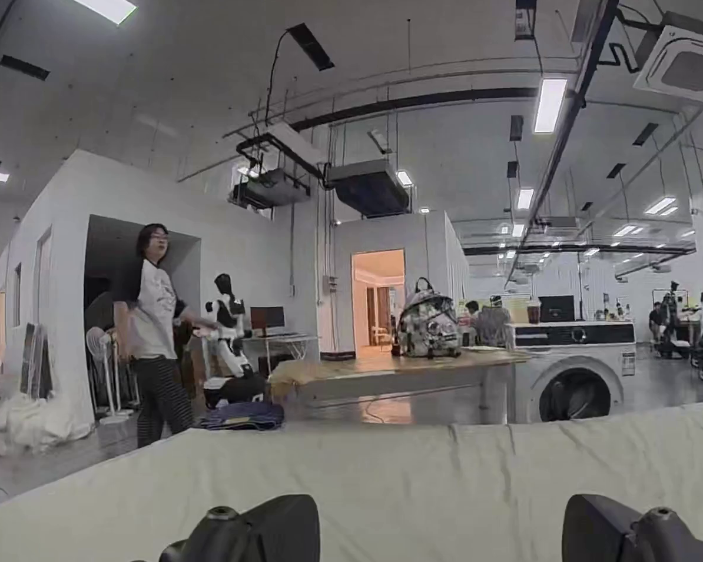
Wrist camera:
Camera-wise, the point at 330,439 or the point at 358,296, which is closer? the point at 330,439
Distance of the point at 291,75 from the lens? Answer in metres. roughly 5.00 metres
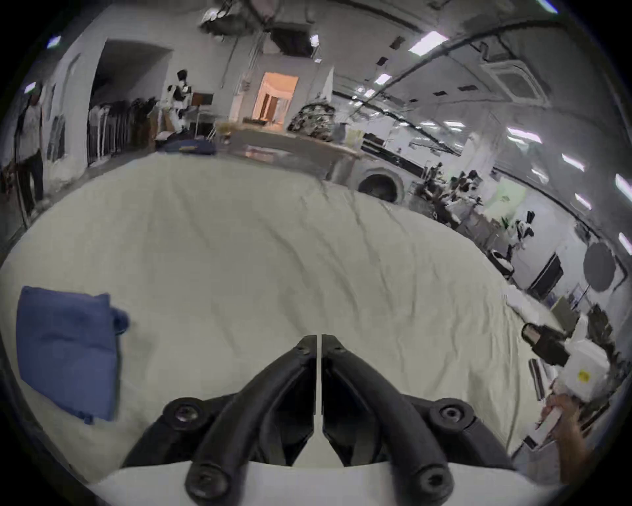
Camera-wise, the point at 310,265 or the point at 315,144, which is closer? the point at 310,265
Distance of the point at 377,367 from the lens? Answer in metres. roughly 0.23 metres
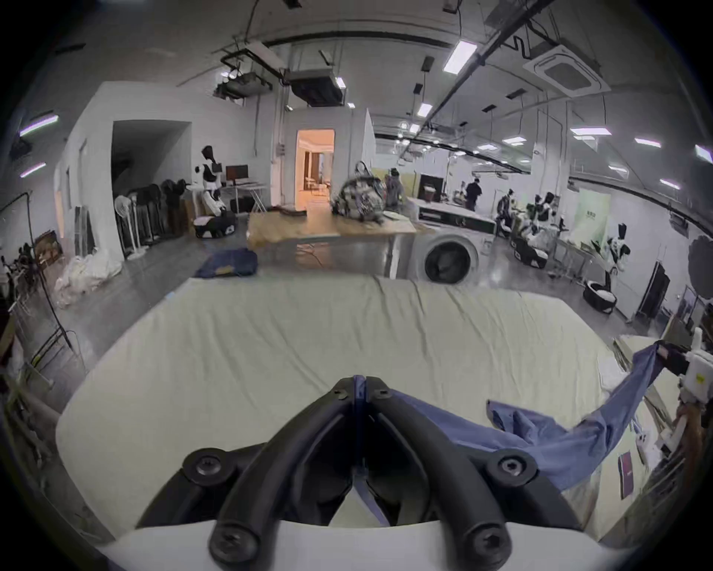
Camera-wise, the point at 275,284 or the point at 358,119, which is closer? the point at 275,284
Distance of the point at 186,177 from the lens? Answer in metres. roughly 3.13 metres
